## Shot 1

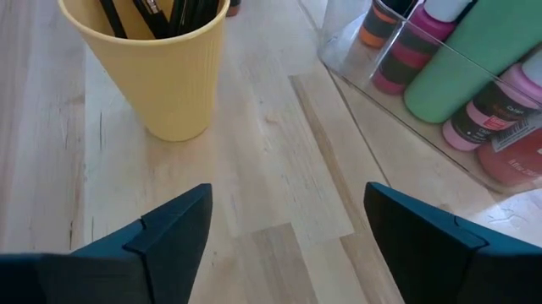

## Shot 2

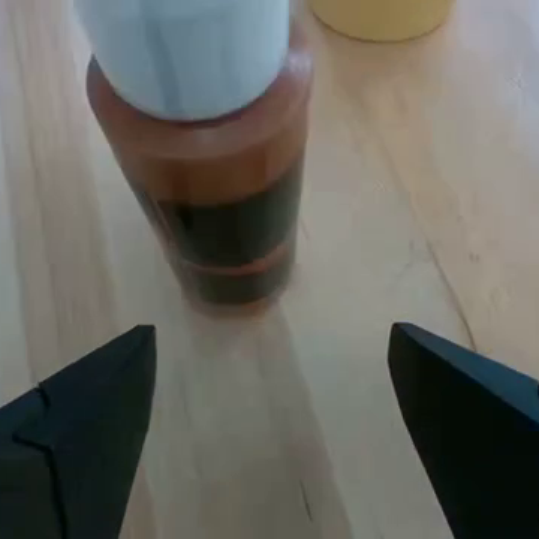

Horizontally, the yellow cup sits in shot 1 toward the left.
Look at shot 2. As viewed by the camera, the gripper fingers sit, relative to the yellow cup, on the left.
